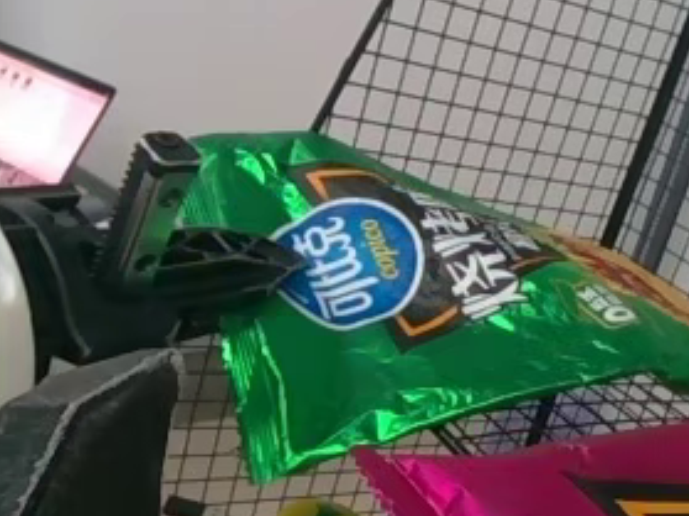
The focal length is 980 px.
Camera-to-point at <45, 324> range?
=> Approximately 23.7 cm
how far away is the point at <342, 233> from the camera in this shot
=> Approximately 29.1 cm
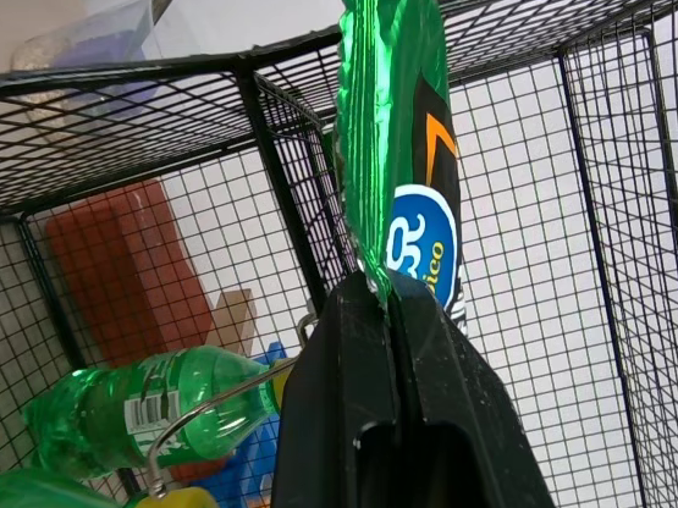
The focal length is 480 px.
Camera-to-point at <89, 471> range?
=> Approximately 25.1 cm
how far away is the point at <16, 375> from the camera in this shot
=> Approximately 26.6 cm
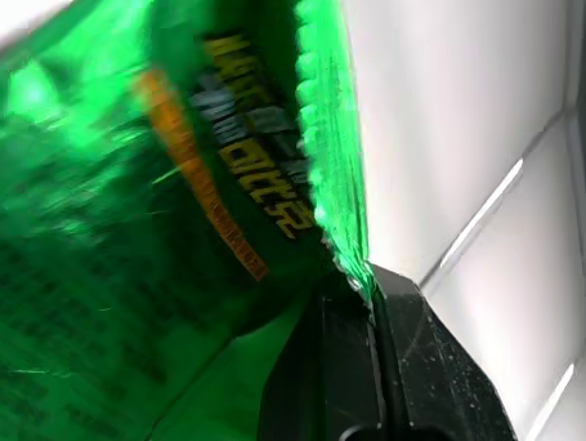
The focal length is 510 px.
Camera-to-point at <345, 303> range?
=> Approximately 7.5 cm
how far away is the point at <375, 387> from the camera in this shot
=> Approximately 6.3 cm
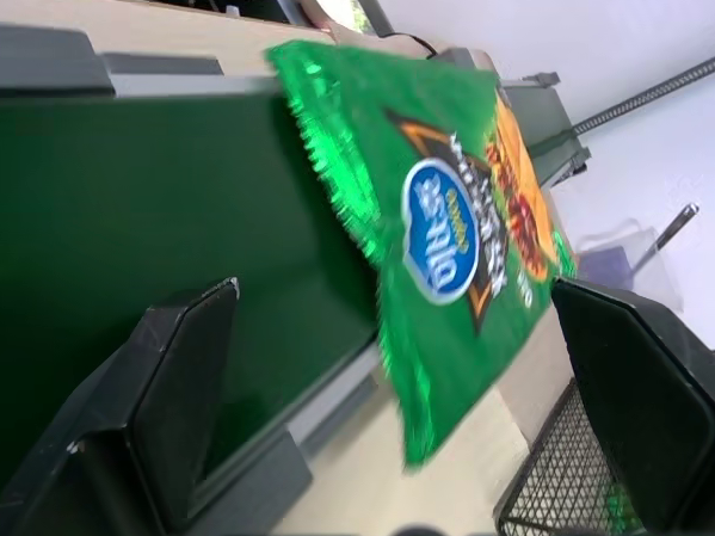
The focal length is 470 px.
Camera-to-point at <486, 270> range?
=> Approximately 17.3 cm
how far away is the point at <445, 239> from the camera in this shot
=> Approximately 15.5 cm
